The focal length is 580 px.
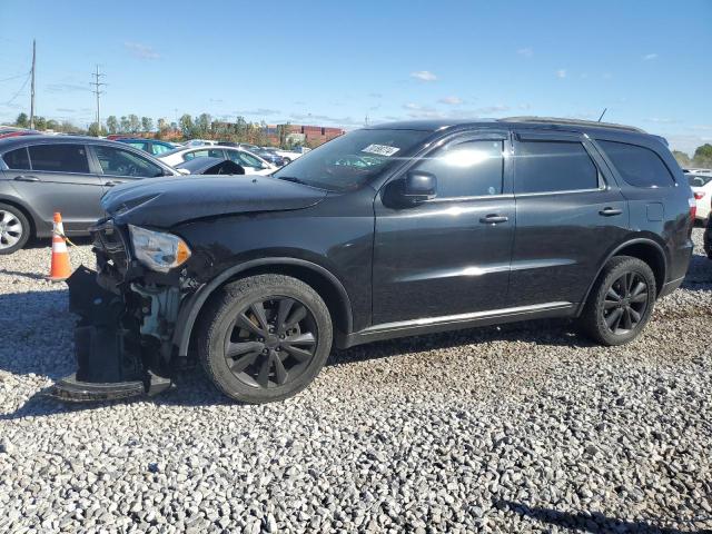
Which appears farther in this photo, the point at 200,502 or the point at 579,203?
the point at 579,203

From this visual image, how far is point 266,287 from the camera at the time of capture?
3486mm

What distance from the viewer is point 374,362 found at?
14.5ft

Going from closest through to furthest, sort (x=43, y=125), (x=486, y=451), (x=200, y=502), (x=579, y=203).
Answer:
(x=200, y=502), (x=486, y=451), (x=579, y=203), (x=43, y=125)

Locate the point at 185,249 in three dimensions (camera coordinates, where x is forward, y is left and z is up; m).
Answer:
(3.32, 0.98, 0.10)

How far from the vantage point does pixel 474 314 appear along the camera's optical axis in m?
4.29

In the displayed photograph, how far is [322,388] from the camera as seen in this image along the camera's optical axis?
3.93 metres

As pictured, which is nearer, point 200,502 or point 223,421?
point 200,502

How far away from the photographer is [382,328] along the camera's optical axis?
395 centimetres

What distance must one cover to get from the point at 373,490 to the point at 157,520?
985 millimetres

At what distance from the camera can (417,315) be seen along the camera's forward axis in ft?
13.3

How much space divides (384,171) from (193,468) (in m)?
2.21

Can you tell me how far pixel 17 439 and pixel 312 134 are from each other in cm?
7550

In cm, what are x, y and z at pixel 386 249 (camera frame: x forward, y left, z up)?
(381, -20, 11)

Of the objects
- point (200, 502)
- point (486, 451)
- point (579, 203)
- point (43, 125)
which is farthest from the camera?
point (43, 125)

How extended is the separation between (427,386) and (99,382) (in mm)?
2103

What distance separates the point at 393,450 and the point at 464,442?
0.43 metres

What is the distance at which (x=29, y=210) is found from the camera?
7.57m

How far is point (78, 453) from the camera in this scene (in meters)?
3.00

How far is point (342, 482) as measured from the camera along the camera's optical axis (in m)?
2.84

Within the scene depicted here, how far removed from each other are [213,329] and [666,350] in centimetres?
389

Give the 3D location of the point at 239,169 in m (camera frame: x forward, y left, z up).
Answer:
(7.94, 1.60, 1.34)

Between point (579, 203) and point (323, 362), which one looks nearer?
point (323, 362)
